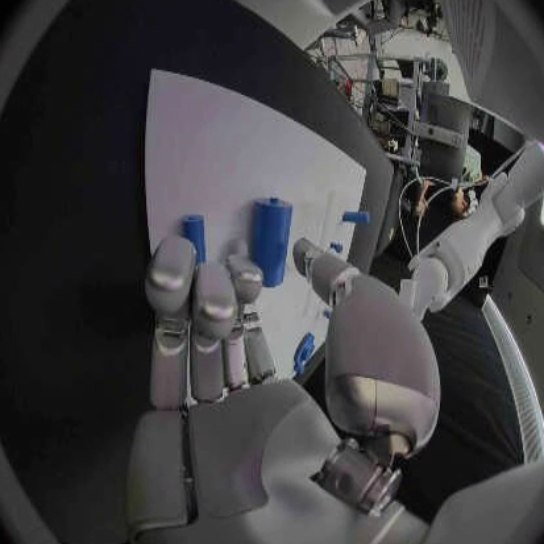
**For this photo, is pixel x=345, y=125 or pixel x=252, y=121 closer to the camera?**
pixel x=252, y=121

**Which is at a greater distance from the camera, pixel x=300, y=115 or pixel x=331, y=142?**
pixel x=331, y=142

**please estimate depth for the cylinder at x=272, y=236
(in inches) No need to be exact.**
roughly 6 inches

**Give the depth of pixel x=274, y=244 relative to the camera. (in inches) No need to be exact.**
roughly 6 inches

